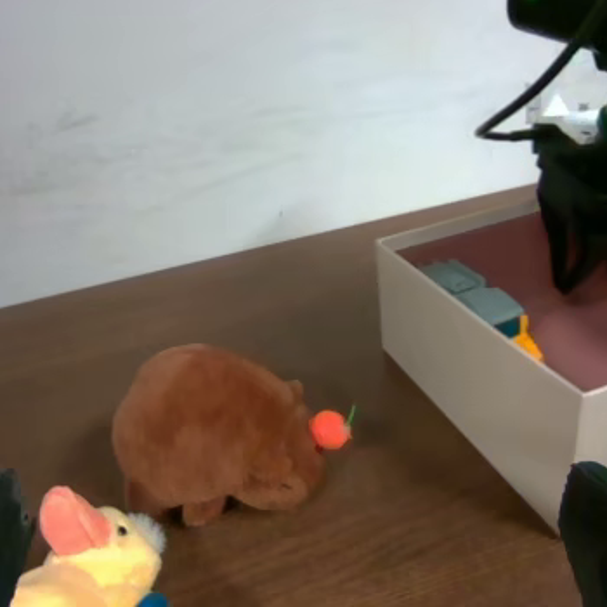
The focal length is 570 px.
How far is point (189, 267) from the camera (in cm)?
61.5
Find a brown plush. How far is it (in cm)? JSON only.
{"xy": [212, 418], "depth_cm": 28.3}
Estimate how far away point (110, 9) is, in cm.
50.0
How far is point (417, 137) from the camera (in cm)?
63.5
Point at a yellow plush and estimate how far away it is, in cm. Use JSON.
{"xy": [99, 569], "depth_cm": 24.1}
